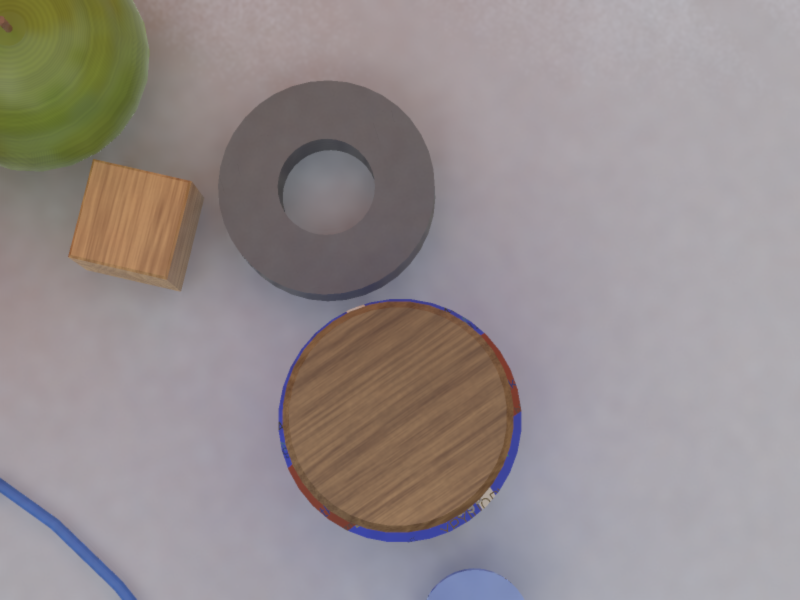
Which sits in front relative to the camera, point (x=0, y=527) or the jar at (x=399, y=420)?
jar at (x=399, y=420)
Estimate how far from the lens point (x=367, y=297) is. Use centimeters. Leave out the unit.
62.8
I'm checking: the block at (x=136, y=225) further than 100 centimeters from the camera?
no
